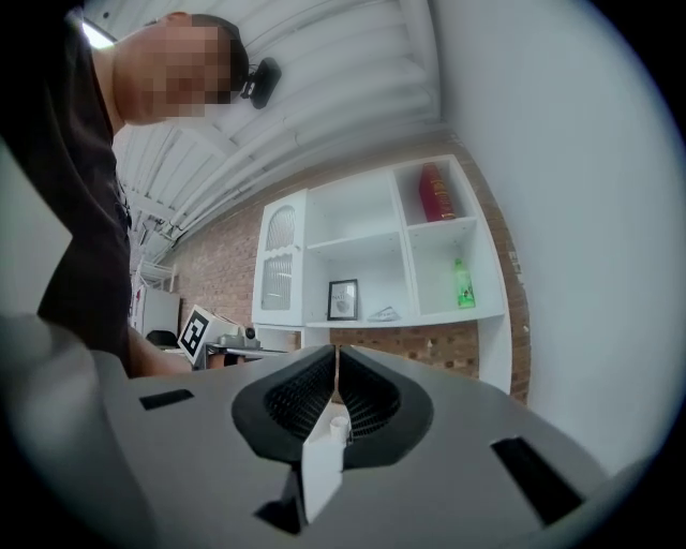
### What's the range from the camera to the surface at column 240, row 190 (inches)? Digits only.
56.7

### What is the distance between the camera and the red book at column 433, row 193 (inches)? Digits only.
20.8

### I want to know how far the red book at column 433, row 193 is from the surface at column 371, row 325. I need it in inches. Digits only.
21.3

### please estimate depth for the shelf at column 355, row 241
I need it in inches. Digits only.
25.1

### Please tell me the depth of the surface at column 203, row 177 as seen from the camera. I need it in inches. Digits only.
61.1

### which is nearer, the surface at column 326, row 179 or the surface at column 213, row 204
surface at column 326, row 179

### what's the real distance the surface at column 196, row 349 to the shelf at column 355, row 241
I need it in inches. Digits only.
22.9

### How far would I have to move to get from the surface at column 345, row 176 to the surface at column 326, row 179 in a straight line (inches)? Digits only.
6.6

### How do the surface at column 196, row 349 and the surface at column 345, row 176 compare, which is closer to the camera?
surface at column 196, row 349

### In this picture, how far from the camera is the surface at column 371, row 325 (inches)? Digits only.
20.8

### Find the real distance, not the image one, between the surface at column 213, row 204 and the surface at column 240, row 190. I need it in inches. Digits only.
20.5

